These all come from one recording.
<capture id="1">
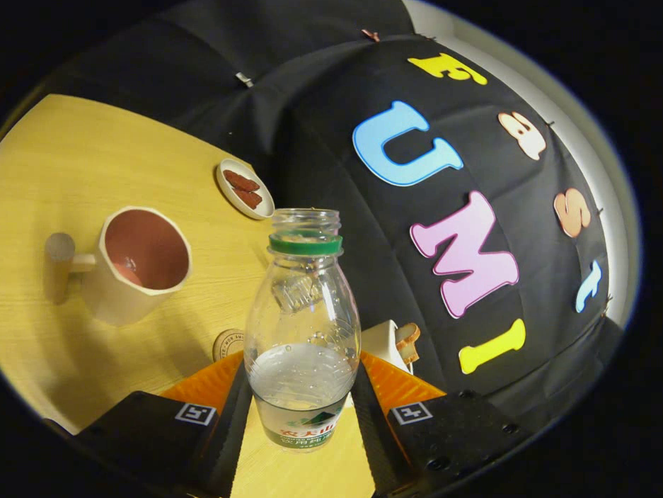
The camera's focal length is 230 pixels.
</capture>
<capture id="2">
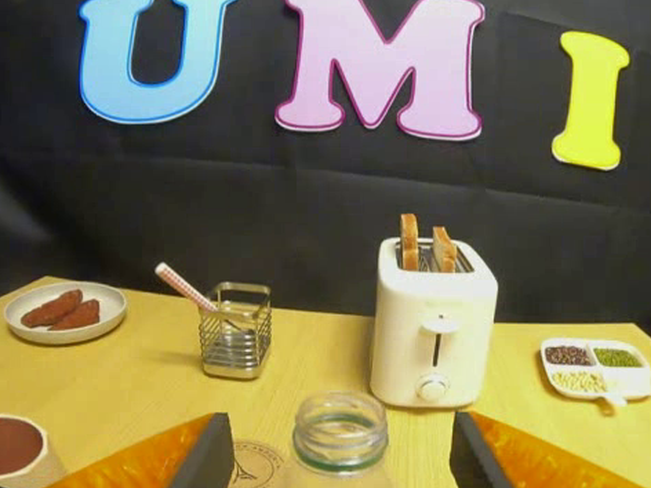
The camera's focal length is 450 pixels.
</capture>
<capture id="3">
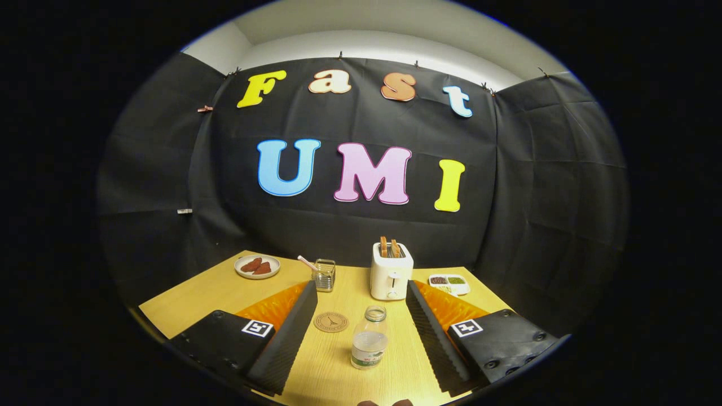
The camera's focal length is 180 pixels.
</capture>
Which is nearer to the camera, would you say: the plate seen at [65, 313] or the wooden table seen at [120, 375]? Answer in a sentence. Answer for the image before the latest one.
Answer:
The wooden table is in front.
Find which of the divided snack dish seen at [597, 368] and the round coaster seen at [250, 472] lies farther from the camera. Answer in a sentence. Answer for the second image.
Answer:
The divided snack dish is deeper.
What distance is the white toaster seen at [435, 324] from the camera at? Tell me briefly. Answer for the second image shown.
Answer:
Somewhere near 15.7 inches.
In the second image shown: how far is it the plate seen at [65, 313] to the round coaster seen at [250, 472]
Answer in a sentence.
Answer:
It's about 16.6 inches.
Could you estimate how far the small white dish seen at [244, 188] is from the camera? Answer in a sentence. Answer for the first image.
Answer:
I'd say 22.1 inches.
